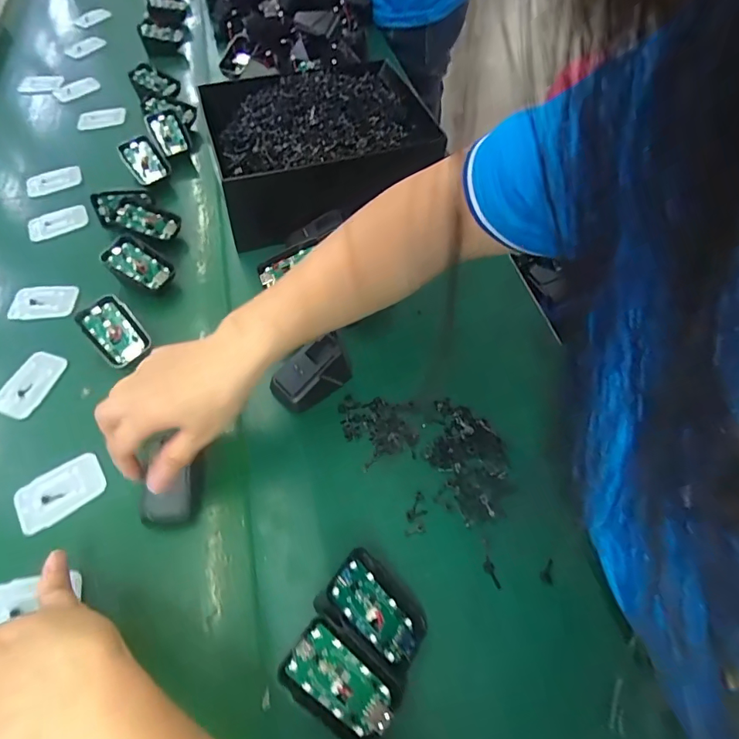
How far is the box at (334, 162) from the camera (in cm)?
49.9
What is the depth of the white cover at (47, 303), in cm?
48.2
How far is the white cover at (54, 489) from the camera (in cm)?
36.8
